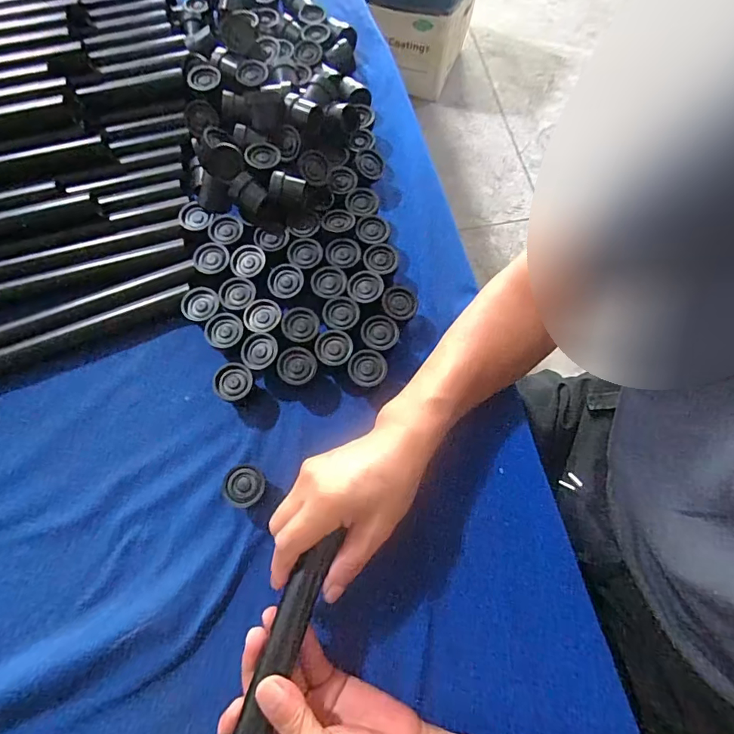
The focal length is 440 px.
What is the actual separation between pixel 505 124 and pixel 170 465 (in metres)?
1.515

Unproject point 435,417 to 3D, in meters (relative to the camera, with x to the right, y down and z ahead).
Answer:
(0.055, 0.041, 0.356)

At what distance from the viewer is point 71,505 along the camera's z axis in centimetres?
38.7

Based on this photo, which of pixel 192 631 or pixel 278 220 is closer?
pixel 192 631

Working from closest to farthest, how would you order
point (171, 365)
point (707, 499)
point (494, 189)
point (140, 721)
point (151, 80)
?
1. point (707, 499)
2. point (140, 721)
3. point (171, 365)
4. point (151, 80)
5. point (494, 189)

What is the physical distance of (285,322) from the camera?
0.418m

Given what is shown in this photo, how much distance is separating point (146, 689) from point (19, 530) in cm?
17.3

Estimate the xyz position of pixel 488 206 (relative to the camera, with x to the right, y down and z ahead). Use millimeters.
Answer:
(371, -492, 1352)

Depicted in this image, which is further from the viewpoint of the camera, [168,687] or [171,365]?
[171,365]

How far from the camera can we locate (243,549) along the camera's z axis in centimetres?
37.5

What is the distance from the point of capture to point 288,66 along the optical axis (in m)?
0.492

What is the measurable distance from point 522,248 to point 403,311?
103.4 cm

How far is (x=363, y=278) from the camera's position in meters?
0.436

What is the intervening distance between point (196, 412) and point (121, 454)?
0.243 ft

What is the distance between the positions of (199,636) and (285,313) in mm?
281

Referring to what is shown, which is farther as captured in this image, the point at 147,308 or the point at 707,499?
the point at 147,308

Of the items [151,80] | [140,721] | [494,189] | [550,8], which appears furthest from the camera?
[550,8]

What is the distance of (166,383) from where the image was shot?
0.428 metres

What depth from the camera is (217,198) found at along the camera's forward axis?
450 mm

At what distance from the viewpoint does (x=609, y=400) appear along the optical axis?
486mm

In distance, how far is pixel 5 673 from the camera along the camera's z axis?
13.04 inches

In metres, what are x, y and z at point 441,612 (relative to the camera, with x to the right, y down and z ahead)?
(0.064, 0.211, 0.380)

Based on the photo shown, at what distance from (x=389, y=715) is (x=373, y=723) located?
0.52 inches
